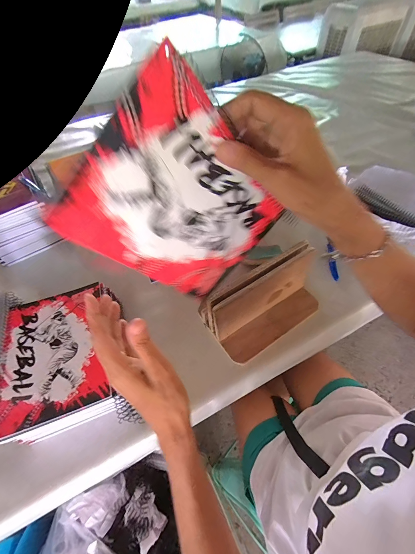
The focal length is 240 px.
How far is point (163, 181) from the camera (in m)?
0.225
